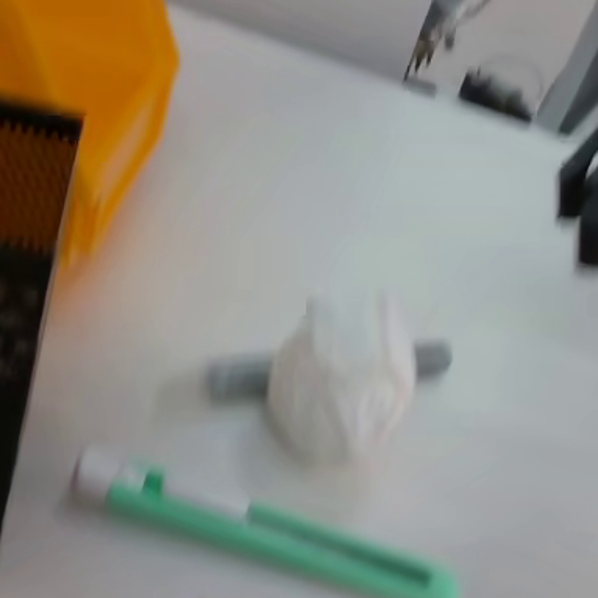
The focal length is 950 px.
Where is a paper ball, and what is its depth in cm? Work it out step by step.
Position in the image: (344, 378)
Edge pixels: (341, 305), (341, 462)
Size in pixels = 462 − 305 = 157 px
Actual size ≈ 5.6 cm
Depth = focal length × actual size ÷ size in pixels = 950 × 5.6 ÷ 157 = 33.9 cm
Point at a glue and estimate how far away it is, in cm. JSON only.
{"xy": [234, 378], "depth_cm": 35.4}
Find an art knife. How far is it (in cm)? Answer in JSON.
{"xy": [280, 534], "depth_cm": 30.1}
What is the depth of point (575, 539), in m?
0.352
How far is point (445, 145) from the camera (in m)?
0.609
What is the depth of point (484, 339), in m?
0.443
